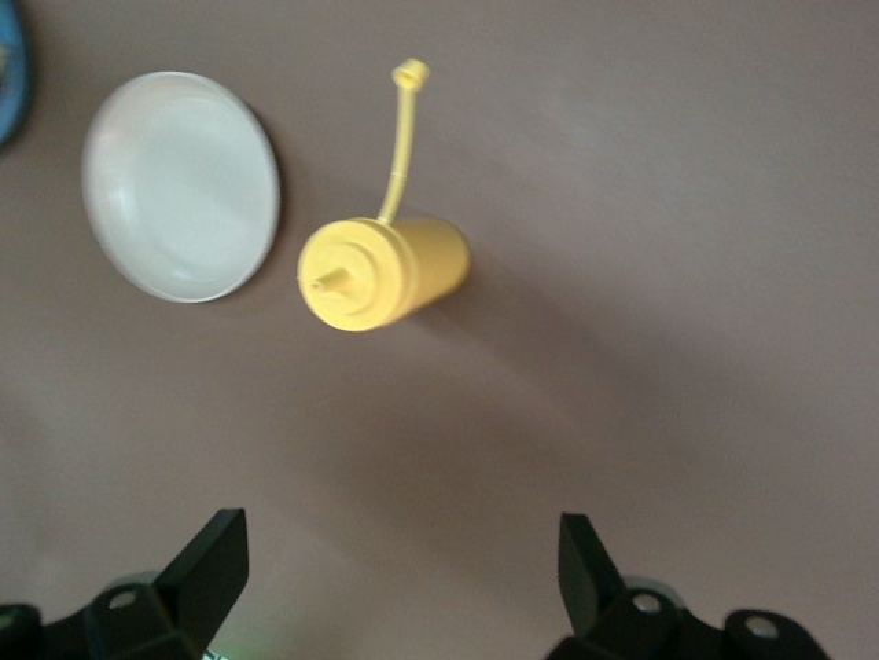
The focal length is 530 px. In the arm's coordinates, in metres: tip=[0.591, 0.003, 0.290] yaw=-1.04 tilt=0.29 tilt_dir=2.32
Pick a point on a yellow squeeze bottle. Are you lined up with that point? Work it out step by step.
Yellow squeeze bottle: pixel (367, 268)
Going straight down, the gripper lands at: (523, 343)
Offset right in the picture ≈ -0.062 m
Offset up in the picture ≈ 0.071 m
Picture right, in the arm's axes = (cos(yaw), sin(yaw)) = (cos(-1.04), sin(-1.04)) = (0.506, -0.862)
Picture up, in the arm's axes = (-sin(yaw), cos(yaw)) = (0.862, 0.506)
Move = offset right · picture right + offset up · picture up = -0.062 · (0.506, -0.862) + 0.071 · (0.862, 0.506) = (0.030, 0.089) m
Goal = tip + move = (0.591, 0.003) + (0.030, 0.089) = (0.621, 0.092) m
Distance to move = √(0.030² + 0.089²) = 0.094 m
Lined up (within 0.02 m)? 0.094 ≥ 0.02, so no
